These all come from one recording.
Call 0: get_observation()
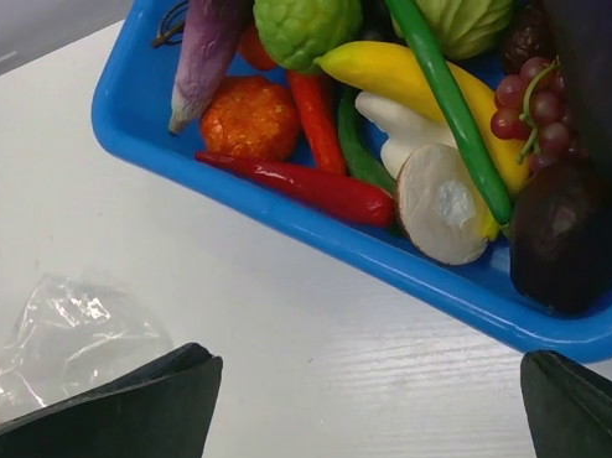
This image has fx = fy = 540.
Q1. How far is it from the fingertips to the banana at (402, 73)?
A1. Approximately 24.7cm

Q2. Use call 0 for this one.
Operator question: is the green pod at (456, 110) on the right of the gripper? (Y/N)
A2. Y

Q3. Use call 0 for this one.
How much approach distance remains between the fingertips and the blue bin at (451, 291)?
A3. Approximately 7.6cm

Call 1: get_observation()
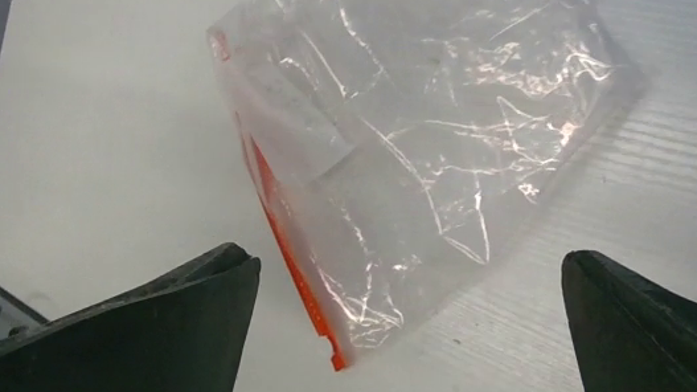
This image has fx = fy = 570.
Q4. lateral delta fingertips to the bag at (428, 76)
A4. 1.0cm right

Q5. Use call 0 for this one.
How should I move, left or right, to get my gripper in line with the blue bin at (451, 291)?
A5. Right

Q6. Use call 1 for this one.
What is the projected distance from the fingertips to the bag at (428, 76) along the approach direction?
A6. Approximately 20.1cm

